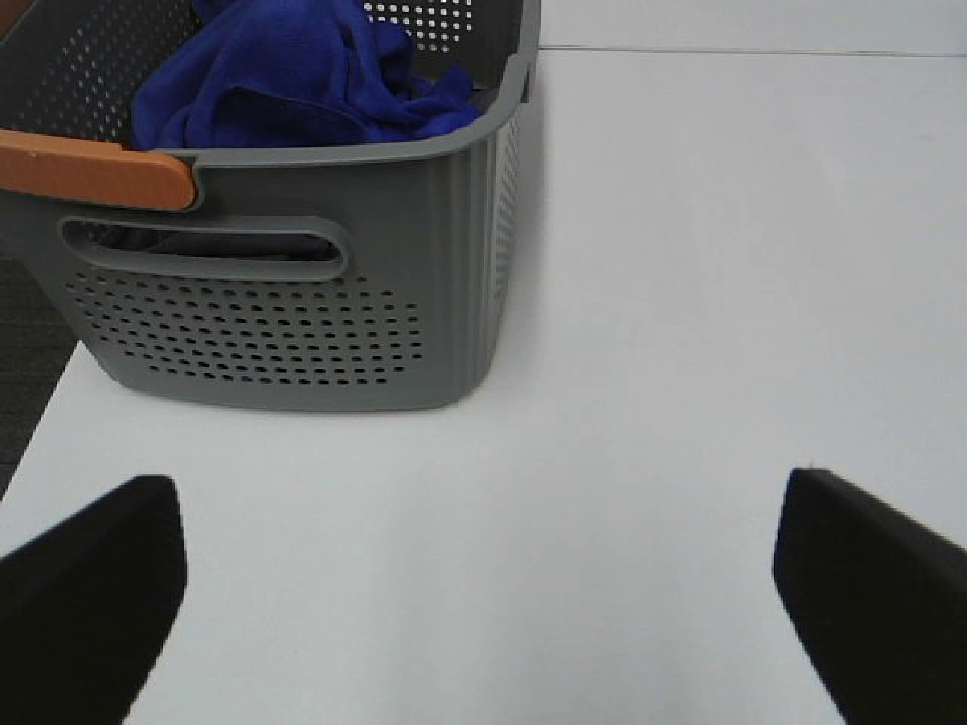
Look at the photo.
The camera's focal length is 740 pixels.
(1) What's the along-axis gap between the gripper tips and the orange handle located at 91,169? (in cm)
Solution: ~17.9 cm
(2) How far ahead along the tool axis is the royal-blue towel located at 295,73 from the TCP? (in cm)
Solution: ~41.3 cm
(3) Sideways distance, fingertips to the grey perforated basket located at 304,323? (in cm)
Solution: Left: 8.1 cm
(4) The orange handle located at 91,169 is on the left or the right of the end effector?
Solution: Left
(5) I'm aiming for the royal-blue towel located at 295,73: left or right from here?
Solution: Left
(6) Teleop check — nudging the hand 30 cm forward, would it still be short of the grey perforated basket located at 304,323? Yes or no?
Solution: No
